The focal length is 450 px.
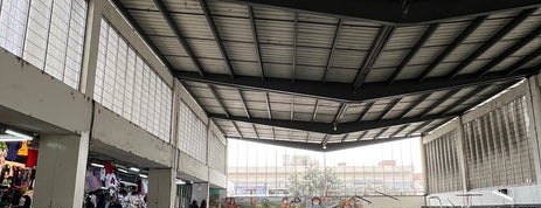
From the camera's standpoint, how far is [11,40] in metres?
7.47

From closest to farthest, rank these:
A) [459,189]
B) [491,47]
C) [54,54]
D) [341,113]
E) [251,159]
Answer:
[54,54], [491,47], [341,113], [459,189], [251,159]

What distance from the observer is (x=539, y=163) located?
18203 mm

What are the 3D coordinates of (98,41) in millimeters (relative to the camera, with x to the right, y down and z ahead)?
(-3959, -1443, 10672)

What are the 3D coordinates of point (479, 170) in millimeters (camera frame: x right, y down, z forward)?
(11610, 3660, 24749)

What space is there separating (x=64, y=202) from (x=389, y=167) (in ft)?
128

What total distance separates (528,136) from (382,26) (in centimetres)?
1119

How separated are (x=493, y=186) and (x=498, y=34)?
12202mm

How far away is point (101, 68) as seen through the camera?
434 inches

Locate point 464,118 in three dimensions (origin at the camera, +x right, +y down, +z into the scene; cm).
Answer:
(1150, 86, 2651)

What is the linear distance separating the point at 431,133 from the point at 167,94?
73.1 ft

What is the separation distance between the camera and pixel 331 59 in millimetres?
15346

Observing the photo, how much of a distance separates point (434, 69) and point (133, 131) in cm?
1087

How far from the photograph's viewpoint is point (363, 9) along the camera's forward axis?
11.0 m

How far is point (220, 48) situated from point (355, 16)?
5309 millimetres

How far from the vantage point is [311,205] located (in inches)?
1296

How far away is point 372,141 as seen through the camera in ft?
112

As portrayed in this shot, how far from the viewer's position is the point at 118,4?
1193 cm

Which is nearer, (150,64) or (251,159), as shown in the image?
(150,64)

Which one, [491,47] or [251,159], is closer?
[491,47]

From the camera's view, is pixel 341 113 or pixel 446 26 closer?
pixel 446 26

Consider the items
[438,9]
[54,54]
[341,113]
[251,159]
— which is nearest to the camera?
[54,54]

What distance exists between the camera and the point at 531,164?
63.1ft
